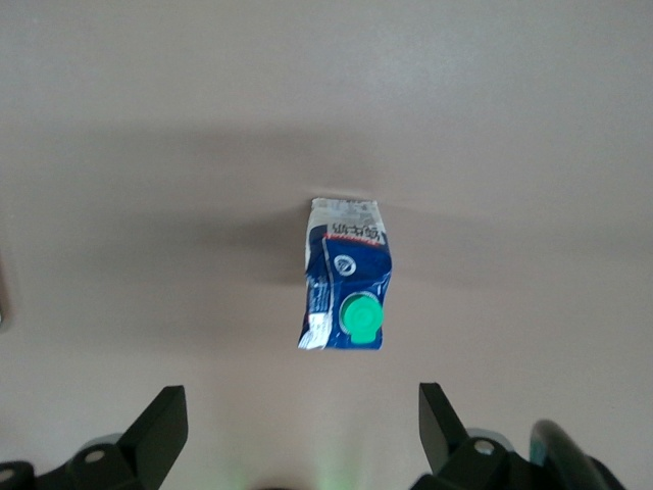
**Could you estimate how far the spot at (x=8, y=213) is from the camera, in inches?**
Approximately 18.7 inches.

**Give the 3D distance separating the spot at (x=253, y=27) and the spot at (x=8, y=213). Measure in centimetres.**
Approximately 37.0 centimetres.

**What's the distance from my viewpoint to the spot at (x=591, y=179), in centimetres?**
Approximately 45.1 centimetres.

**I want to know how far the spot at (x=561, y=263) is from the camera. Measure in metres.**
Approximately 0.489 metres.

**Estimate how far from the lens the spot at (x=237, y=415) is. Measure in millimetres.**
Approximately 582 millimetres.

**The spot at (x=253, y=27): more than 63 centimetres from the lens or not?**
Nope.

